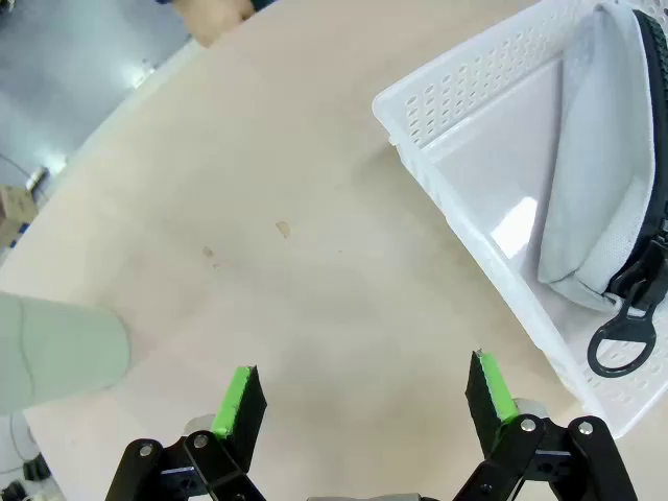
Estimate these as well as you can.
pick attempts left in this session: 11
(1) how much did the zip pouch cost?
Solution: Can't tell, nothing in the photo shows the pouch's price.
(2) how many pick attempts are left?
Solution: 11 pick attempts
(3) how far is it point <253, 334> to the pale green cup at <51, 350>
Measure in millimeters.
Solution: 141
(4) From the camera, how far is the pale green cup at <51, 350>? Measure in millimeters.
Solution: 185
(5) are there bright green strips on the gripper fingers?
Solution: Yes, both fingers have a bright green strip.
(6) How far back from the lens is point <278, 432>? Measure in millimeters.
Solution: 245
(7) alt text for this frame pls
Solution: Wrist view of a two-jaw gripper over a pale table, with a pouch in a white plastic basket on the right and a pale green cup on the left.
